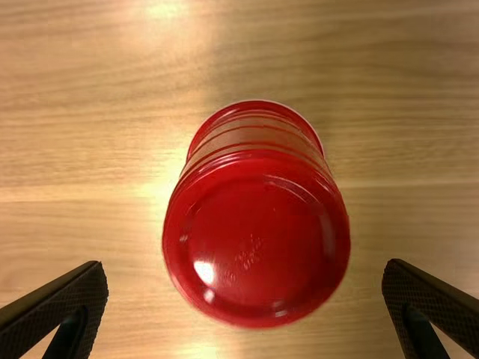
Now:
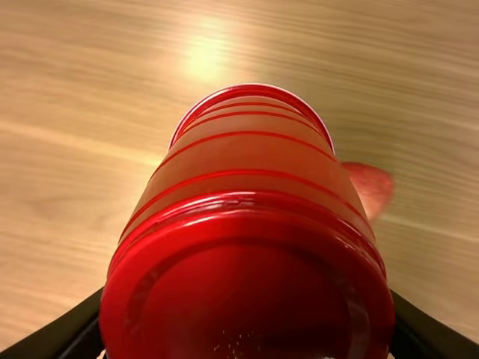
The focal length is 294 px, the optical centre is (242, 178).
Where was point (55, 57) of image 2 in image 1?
out of view
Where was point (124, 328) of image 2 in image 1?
on the gripper
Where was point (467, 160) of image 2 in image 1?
[441, 69]
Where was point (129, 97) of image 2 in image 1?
out of view
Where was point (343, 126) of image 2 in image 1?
[236, 73]
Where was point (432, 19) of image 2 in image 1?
out of view
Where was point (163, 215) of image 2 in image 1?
moved
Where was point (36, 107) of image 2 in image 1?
out of view
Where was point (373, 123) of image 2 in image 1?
[280, 53]
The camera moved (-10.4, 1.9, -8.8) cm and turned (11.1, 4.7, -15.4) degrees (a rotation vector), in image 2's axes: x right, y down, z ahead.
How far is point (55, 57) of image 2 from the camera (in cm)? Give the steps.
Same point in image 1: out of view, so can't triangulate
Depth by eye ≈ 27.8 cm
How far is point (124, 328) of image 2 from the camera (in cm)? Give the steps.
Same point in image 1: it moves with the camera, so can't triangulate
Depth by eye ≈ 6.5 cm
